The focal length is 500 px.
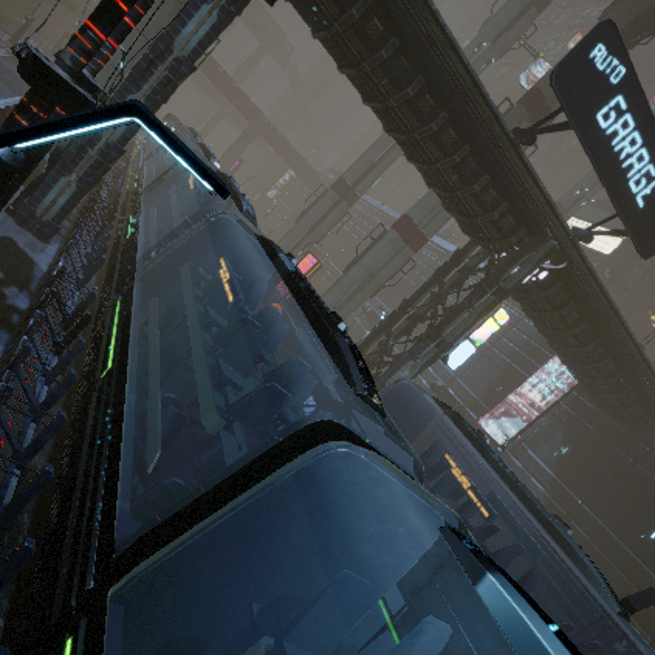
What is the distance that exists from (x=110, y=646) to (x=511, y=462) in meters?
28.8

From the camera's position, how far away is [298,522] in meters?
4.65

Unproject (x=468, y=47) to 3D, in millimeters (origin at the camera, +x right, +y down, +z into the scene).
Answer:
(9575, -19396, 35941)

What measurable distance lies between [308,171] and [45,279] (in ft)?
204

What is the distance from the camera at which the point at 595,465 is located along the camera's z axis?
26876 mm

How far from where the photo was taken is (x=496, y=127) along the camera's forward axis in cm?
1627

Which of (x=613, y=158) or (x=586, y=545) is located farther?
(x=586, y=545)

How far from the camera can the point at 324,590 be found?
3685mm

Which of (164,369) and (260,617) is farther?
(164,369)

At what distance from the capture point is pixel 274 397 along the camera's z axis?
6108 millimetres

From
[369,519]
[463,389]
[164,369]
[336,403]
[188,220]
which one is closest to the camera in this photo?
[369,519]

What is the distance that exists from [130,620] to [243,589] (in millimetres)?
1117

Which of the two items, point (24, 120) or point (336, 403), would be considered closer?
point (24, 120)

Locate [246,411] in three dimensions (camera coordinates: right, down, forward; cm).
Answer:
(-103, 106, 613)

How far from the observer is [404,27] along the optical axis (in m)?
14.1

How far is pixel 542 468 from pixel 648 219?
52.4 ft

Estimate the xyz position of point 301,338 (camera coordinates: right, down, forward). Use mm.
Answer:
(-558, 227, 9761)

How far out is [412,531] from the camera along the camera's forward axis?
5216mm

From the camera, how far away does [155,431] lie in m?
6.45

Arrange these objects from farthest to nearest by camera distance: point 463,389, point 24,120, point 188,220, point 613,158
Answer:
1. point 463,389
2. point 613,158
3. point 188,220
4. point 24,120

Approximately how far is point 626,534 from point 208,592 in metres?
25.5

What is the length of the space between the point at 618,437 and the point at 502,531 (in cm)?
775

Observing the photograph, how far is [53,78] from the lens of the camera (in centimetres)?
538
